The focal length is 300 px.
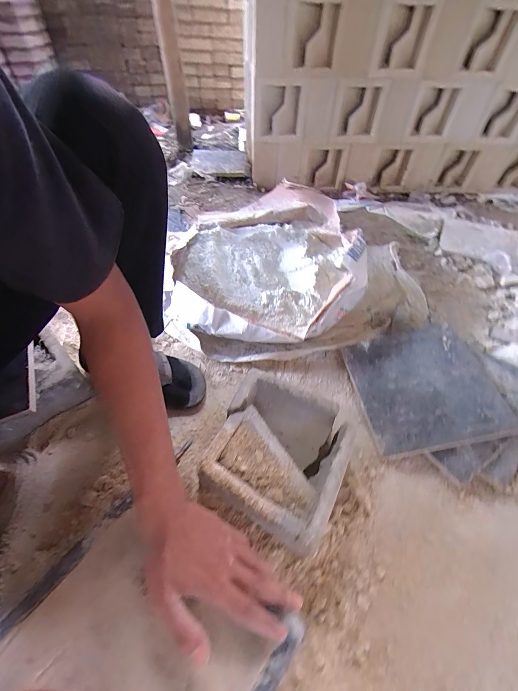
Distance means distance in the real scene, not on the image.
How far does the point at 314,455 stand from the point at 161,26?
156.8 cm

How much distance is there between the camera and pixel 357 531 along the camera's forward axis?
462mm

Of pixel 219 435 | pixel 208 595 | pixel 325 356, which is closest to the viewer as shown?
pixel 208 595

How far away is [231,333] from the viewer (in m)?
0.620

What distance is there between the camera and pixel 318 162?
1.217 meters

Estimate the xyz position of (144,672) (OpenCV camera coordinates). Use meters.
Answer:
(-0.108, 0.307, 0.281)

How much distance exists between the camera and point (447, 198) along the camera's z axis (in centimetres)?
128.3

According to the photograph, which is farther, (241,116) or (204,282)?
(241,116)

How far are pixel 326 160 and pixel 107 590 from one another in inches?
55.86

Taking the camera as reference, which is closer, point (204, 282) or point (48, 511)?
point (48, 511)

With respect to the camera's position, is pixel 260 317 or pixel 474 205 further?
pixel 474 205

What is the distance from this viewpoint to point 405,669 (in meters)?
0.376

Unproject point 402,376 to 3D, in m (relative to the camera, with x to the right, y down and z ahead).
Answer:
(0.292, 0.063, 0.601)

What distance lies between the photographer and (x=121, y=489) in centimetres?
47.8

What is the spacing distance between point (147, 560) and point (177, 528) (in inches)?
2.56

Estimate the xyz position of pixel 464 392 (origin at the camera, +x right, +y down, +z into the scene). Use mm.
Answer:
(392, 89, 562)

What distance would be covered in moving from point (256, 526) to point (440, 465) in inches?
13.37

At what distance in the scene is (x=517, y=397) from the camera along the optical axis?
55.9 centimetres

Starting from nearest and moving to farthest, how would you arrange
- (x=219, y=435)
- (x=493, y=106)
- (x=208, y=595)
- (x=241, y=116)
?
(x=208, y=595)
(x=219, y=435)
(x=493, y=106)
(x=241, y=116)

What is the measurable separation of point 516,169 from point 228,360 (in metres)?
1.586

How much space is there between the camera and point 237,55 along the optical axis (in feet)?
5.179

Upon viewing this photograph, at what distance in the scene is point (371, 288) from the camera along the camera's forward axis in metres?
0.849

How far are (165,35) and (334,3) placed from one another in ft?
2.244
